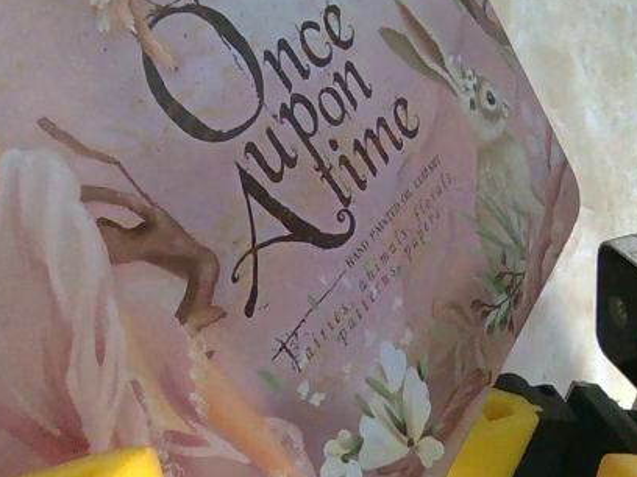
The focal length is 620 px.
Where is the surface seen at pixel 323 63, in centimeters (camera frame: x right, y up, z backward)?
(0.1, 4.0, -14.1)

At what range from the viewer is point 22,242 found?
96 mm

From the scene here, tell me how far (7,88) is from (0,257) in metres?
0.03

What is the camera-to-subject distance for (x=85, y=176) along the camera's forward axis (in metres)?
0.10

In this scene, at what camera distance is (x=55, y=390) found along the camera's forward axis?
3.77 inches

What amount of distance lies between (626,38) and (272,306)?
0.49 metres

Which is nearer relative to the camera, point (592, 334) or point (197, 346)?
point (197, 346)

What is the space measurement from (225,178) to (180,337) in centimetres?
3.2

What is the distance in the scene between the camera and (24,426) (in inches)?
3.63

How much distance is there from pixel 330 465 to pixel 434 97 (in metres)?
0.10

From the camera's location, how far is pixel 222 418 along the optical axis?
113mm

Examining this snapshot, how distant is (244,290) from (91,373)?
3.2cm

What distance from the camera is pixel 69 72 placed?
0.10 m

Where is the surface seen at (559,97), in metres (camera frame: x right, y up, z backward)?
(0.161, 0.094, -0.400)

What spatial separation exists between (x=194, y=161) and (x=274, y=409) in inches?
1.96

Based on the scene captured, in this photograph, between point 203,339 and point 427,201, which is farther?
point 427,201

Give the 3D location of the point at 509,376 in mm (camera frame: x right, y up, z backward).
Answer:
(67, -49, -210)

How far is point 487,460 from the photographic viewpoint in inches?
7.51

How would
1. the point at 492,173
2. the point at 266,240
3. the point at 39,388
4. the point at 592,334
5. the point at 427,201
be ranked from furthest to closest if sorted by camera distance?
the point at 592,334 > the point at 492,173 > the point at 427,201 > the point at 266,240 > the point at 39,388

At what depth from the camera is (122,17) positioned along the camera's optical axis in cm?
11.2

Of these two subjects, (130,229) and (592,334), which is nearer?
(130,229)

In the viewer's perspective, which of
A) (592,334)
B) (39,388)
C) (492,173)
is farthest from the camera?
(592,334)

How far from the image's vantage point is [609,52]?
465 millimetres
